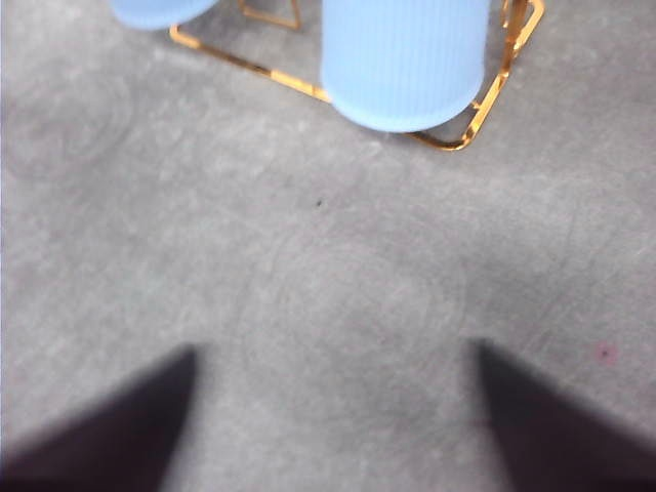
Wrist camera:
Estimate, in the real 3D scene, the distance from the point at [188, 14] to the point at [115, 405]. 25.1 centimeters
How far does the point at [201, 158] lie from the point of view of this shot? 28.7 centimeters
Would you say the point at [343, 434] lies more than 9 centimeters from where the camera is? yes
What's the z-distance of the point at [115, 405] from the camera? 8.9 centimeters
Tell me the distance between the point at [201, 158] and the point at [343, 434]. 18.1 centimeters
